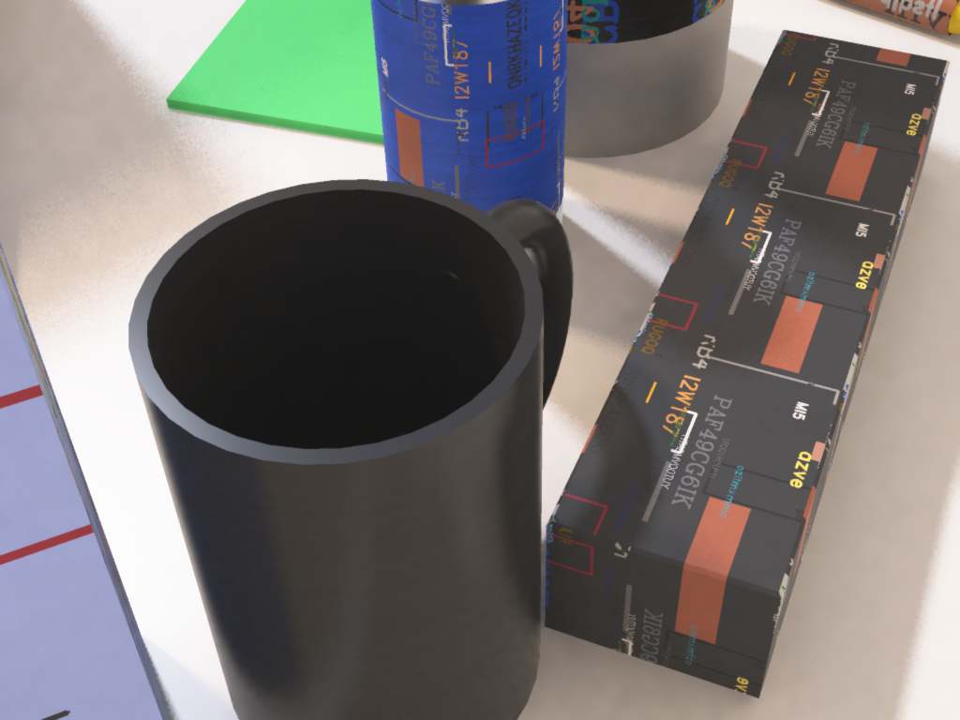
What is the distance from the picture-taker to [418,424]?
28.9 cm

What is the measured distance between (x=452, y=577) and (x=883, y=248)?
0.154 meters

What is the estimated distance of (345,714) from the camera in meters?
0.251

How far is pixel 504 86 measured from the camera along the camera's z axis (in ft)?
1.084

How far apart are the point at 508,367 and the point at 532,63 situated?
0.452 feet

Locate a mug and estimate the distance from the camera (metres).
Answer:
(349, 361), 0.277 metres

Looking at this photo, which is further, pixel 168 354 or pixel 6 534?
pixel 168 354

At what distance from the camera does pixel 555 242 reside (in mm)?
275

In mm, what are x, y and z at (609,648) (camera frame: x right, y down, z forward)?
(28, 62, 293)

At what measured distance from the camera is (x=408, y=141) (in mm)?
348

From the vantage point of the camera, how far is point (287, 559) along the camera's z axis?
0.219 m

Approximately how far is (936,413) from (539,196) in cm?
11.5

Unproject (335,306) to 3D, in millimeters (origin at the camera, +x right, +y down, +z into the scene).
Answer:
(-28, -10, 266)

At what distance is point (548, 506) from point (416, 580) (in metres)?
0.100

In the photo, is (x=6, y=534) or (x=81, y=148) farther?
(x=81, y=148)

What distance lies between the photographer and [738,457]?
11.10 inches

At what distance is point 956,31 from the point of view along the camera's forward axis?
45.2 centimetres

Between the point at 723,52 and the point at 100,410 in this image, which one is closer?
the point at 100,410
